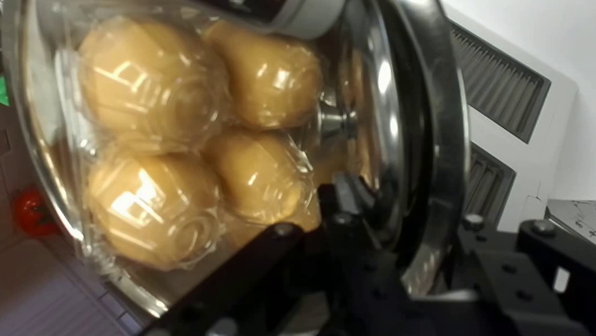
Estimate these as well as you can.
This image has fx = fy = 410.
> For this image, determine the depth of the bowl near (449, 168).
121 mm
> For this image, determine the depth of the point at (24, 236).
474 mm
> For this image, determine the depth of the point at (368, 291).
91 mm
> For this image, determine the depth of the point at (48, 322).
435 mm
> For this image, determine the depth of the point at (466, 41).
590 mm
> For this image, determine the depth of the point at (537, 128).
472 mm
